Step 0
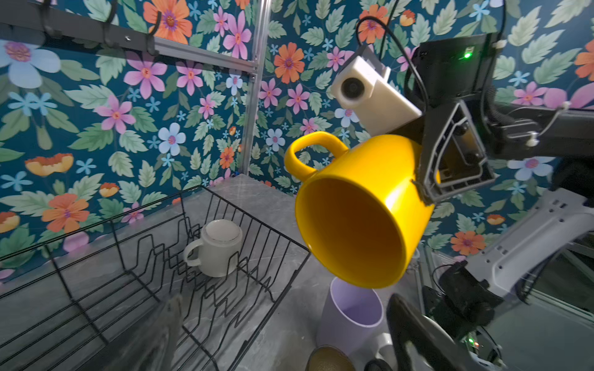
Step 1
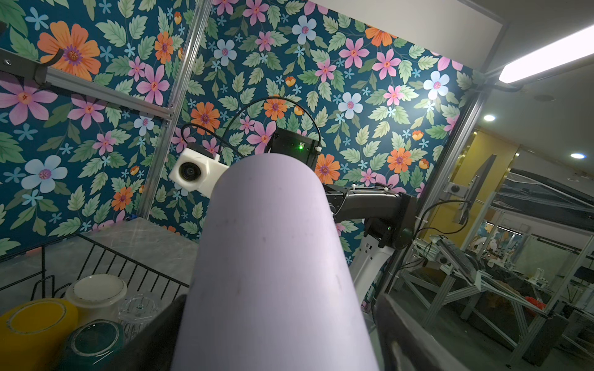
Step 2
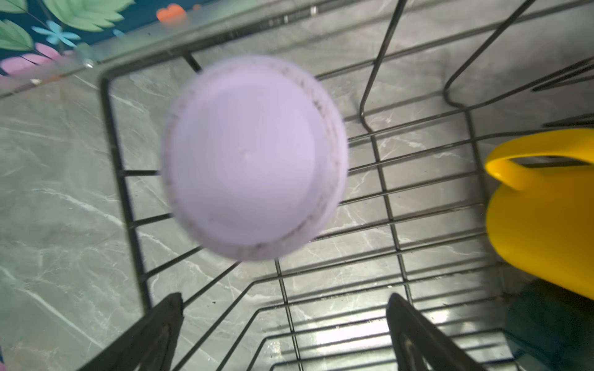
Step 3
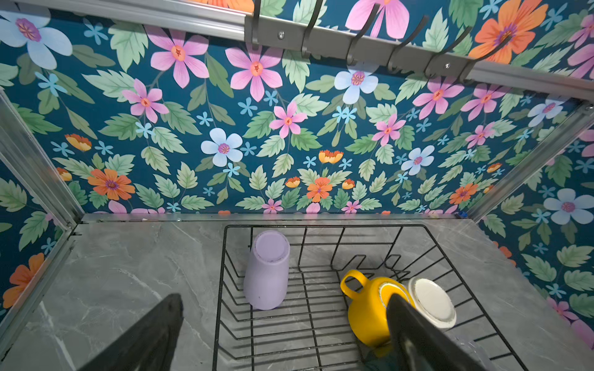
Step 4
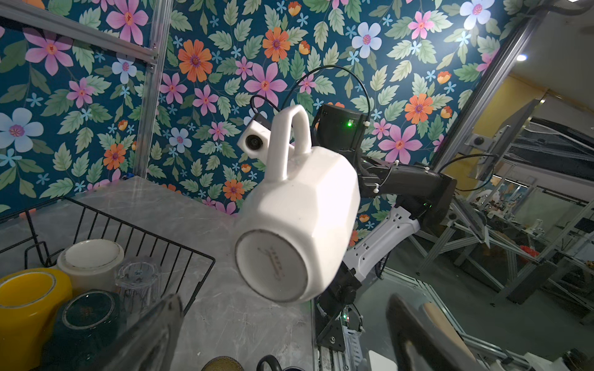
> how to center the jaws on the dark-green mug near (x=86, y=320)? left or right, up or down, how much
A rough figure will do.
23 cm left and 15 cm down
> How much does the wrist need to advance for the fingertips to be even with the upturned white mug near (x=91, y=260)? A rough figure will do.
19 cm
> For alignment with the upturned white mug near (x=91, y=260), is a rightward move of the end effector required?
No
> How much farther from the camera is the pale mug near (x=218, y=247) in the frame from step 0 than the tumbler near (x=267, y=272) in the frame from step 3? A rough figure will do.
8 cm
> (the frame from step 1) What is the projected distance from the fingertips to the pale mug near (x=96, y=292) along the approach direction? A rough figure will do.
18 cm
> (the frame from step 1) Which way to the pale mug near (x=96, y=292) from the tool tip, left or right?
Left
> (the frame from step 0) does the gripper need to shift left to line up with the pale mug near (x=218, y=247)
Yes
